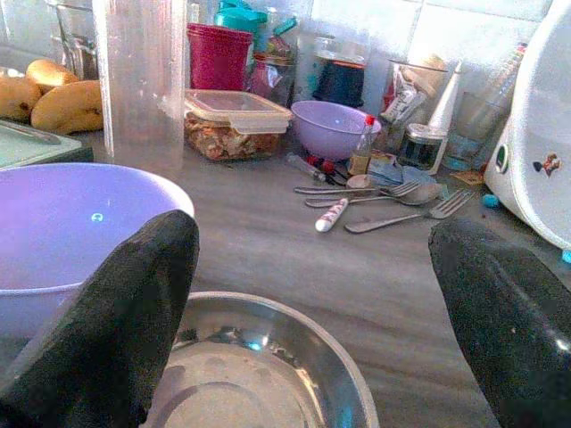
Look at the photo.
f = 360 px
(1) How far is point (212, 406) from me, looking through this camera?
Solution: 160 millimetres.
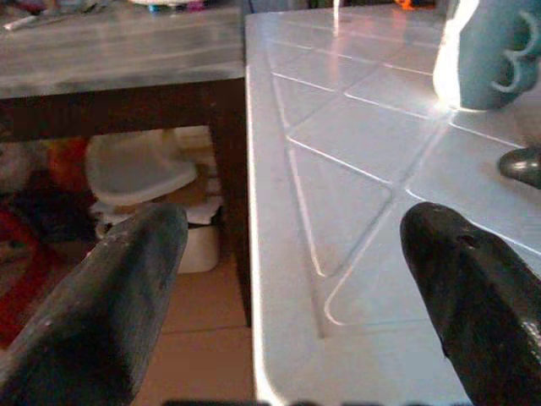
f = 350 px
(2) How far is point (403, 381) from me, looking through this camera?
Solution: 127 millimetres.
